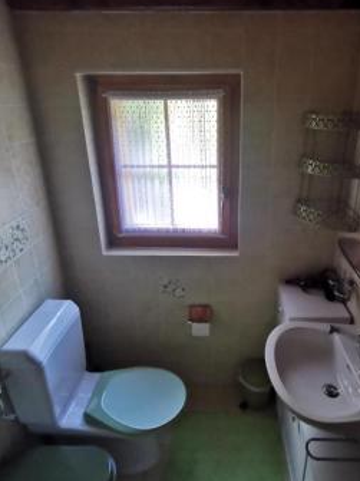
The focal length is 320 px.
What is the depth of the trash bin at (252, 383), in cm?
203.7
